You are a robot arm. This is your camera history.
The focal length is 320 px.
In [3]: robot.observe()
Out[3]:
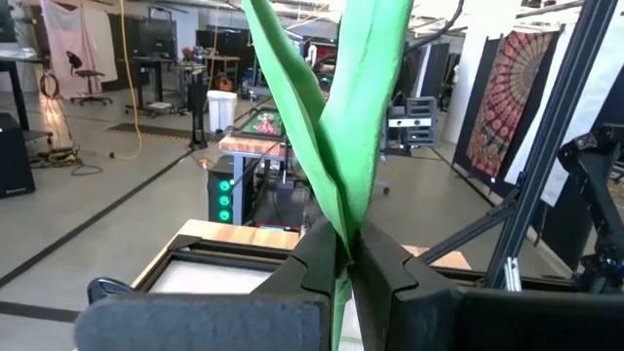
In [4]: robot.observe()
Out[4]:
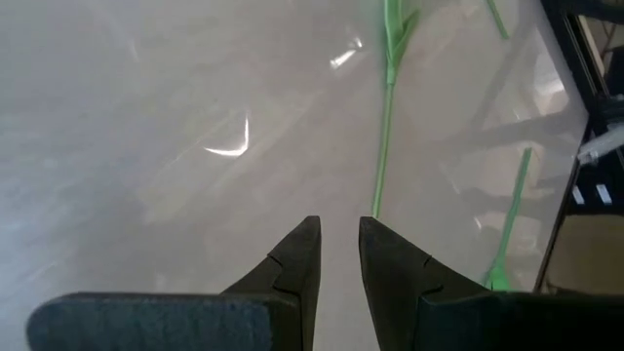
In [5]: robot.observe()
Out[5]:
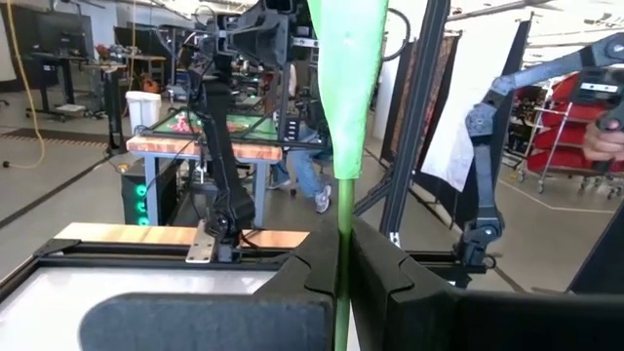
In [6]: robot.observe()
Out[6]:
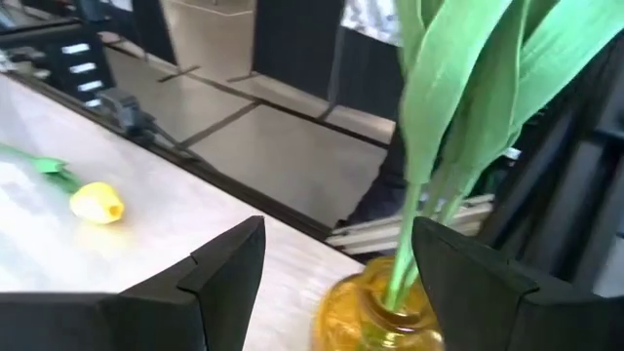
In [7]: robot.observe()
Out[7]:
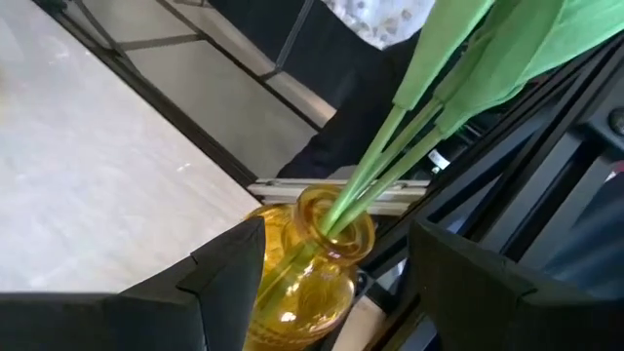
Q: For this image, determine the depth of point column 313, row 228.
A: 0.12 m
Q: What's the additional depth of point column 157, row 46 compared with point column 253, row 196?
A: 1.53 m
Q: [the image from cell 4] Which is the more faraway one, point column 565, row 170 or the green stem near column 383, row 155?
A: point column 565, row 170
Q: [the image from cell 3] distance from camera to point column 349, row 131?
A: 0.09 m
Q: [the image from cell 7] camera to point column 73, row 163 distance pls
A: 0.22 m
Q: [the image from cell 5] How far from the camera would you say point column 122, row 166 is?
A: 3.48 m
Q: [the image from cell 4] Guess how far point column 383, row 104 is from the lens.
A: 0.28 m
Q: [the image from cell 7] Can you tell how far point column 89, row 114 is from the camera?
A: 0.25 m
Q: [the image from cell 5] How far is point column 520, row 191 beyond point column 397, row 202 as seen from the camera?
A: 3.52 m
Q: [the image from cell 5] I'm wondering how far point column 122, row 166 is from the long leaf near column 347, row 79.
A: 4.02 m
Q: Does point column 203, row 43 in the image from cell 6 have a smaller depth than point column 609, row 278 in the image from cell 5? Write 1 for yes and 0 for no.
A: 0
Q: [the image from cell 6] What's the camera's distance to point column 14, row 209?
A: 0.31 m
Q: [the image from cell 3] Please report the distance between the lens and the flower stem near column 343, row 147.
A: 0.09 m
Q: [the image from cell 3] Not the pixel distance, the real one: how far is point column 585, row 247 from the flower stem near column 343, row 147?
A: 2.83 m
